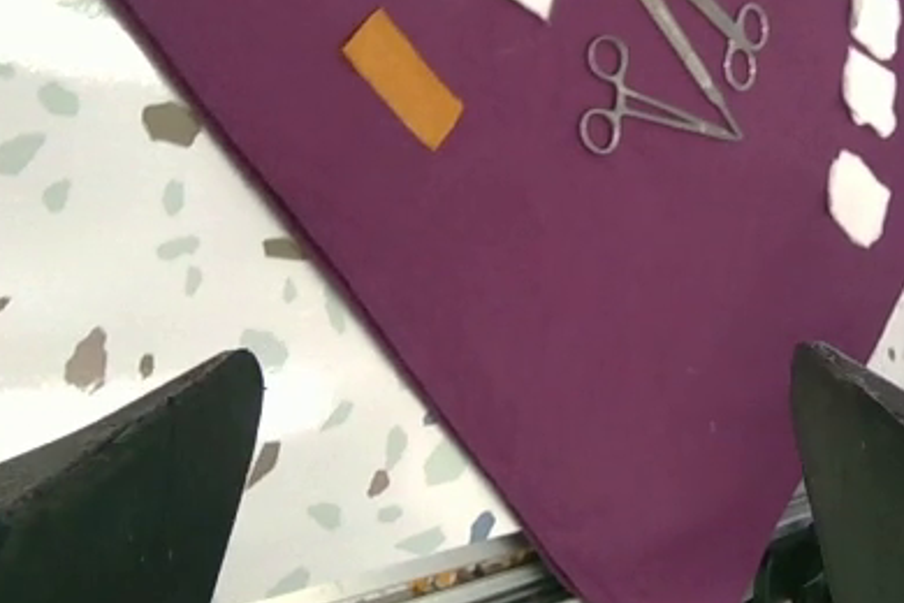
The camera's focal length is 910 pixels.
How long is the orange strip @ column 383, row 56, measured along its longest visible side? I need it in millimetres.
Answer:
55 mm, roughly.
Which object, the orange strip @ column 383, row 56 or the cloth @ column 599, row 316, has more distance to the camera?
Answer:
The cloth is farther.
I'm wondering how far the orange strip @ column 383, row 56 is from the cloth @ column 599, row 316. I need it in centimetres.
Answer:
My estimate is 16.6 cm.
